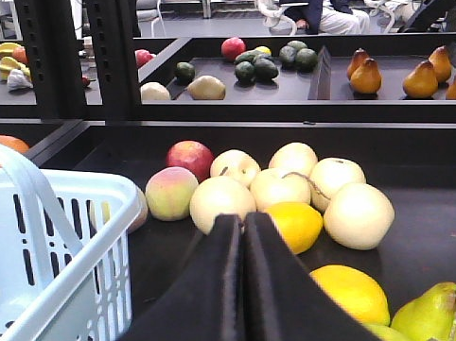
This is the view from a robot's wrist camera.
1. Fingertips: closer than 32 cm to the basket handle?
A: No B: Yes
B
